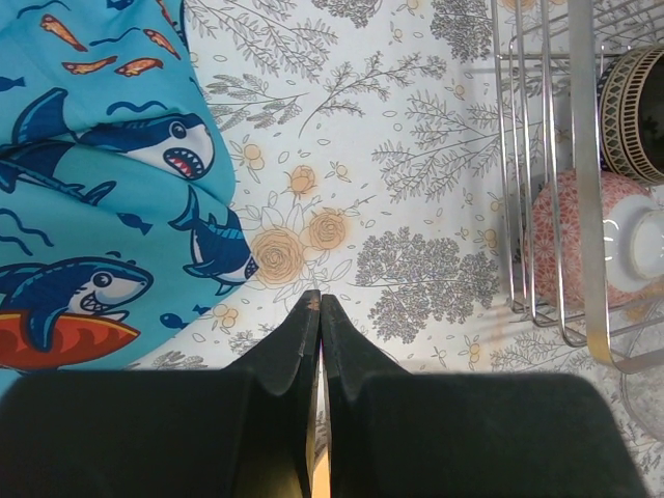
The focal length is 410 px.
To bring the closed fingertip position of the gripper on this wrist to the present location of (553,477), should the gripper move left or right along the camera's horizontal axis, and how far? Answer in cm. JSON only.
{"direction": "right", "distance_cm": 1.8}

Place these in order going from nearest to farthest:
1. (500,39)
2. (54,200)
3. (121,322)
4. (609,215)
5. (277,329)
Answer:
(277,329) → (54,200) → (121,322) → (609,215) → (500,39)

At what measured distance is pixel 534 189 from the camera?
1.134ft

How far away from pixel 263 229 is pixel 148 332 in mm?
95

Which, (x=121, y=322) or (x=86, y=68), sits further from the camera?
(x=121, y=322)

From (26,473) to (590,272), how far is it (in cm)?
26.6

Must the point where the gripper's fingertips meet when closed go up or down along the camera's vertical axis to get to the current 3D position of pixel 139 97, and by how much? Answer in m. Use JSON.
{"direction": "up", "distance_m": 0.091}

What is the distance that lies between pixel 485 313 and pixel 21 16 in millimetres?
358

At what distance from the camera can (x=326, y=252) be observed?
29.1 cm

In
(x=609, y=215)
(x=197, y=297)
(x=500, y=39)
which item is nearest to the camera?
(x=197, y=297)

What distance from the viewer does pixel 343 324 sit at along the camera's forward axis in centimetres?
11.0

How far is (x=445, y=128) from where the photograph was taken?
0.31 meters

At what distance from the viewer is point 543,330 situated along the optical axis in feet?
1.19

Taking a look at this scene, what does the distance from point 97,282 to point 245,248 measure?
81mm

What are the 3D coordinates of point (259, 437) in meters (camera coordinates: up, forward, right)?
(-0.022, 0.048, -0.008)

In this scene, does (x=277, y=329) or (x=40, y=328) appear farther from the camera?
(x=40, y=328)

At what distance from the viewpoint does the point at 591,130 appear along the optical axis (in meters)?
0.21

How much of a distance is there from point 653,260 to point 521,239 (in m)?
0.09

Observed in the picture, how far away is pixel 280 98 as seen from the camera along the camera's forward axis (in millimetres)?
271

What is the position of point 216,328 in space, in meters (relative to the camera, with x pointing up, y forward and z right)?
(-0.050, 0.272, -0.072)

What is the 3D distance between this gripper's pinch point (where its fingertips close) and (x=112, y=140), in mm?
134

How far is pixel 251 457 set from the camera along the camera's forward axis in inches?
1.81

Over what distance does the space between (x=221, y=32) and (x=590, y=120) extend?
0.22 meters

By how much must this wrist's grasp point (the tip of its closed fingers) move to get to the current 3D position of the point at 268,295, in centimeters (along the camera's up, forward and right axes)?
(-1.1, 13.1, -3.7)

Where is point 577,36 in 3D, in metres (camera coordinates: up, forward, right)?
(0.114, 0.211, 0.133)

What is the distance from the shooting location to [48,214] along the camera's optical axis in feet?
0.59

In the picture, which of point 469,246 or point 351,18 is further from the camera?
point 469,246
